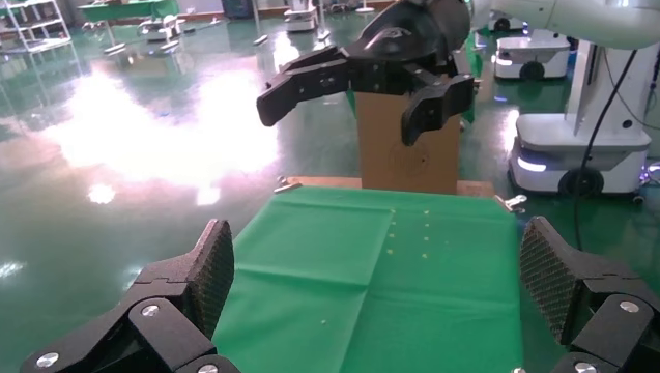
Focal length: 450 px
> Give me the depth of pixel (420, 177).
about 171.0 cm
> How far away from the viewer does pixel (288, 240) sit?
about 95.5 cm
> Where along the depth axis is pixel (466, 344), counting from the camera?
about 70.0 cm
> Camera-to-pixel (484, 307) range?
about 76.9 cm
> distance from pixel (305, 297) to pixel (484, 307)?
about 31.7 cm
> From where this photo was taken, how far away is pixel (355, 275)?
about 85.6 cm
> From where this photo was taken, how far away is pixel (372, 303)?
about 79.1 cm
